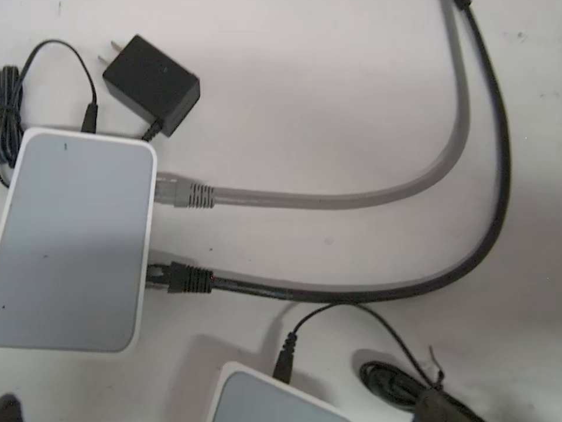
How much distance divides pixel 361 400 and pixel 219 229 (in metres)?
0.110

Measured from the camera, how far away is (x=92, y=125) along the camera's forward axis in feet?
0.675

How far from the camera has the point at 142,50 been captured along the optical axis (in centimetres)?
22.4

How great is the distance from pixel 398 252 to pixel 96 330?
182 mm

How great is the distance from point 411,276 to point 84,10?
28.0 centimetres

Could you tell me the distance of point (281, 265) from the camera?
23.2cm

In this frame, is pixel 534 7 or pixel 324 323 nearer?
pixel 324 323

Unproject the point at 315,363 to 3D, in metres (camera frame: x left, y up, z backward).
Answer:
(-0.016, -0.074, -0.216)

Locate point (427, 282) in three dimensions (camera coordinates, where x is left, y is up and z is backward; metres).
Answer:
(-0.084, -0.039, -0.257)

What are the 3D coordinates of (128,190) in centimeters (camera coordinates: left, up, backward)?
(7.8, 1.0, -19.1)

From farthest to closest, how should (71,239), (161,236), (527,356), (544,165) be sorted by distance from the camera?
(544,165) → (527,356) → (161,236) → (71,239)

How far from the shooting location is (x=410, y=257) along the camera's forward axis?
26.4cm

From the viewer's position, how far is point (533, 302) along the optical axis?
11.03 inches

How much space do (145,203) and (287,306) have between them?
0.093m

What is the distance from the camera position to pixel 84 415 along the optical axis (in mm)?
170

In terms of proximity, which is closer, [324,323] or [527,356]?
[324,323]

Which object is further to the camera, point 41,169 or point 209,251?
point 209,251

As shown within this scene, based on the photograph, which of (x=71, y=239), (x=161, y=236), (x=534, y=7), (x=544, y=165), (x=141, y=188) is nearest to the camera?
(x=71, y=239)

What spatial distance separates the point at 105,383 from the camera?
0.584ft

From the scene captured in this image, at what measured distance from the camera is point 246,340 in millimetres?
208

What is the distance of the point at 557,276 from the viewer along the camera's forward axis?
0.970 feet

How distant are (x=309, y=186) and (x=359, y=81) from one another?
107mm

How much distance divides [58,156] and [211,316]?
111mm
